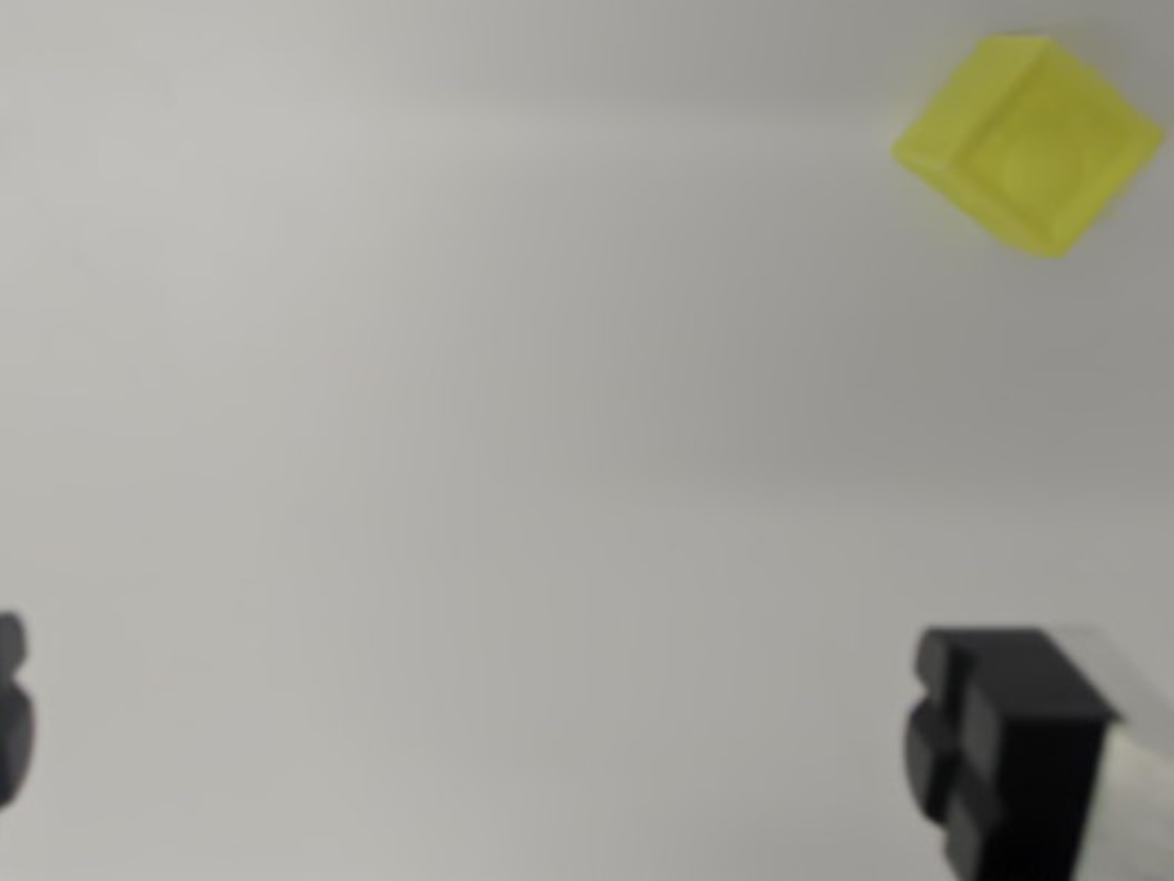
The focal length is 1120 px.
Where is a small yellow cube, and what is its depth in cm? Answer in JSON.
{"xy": [1030, 143], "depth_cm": 37.6}
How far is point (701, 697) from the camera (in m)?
0.49
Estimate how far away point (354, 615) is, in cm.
48.5
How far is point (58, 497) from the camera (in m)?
0.48
